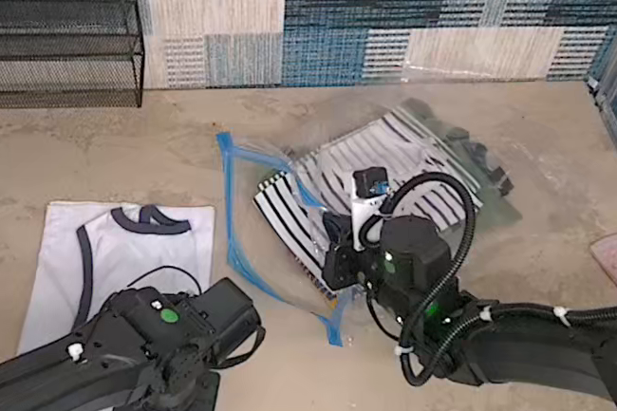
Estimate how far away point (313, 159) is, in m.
1.07
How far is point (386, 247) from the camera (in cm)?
71.3
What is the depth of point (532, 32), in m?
1.19
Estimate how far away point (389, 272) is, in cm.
73.0
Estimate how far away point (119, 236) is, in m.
1.02
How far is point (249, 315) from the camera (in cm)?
69.0
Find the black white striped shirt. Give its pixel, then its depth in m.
(413, 169), 1.077 m
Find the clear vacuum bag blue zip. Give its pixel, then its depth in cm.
(383, 207), 78.5 cm
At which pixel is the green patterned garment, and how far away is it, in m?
(493, 179), 1.089 m
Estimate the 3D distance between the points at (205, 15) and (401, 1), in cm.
31.3
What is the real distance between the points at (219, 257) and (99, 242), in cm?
17.4
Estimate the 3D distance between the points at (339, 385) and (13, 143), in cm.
64.2
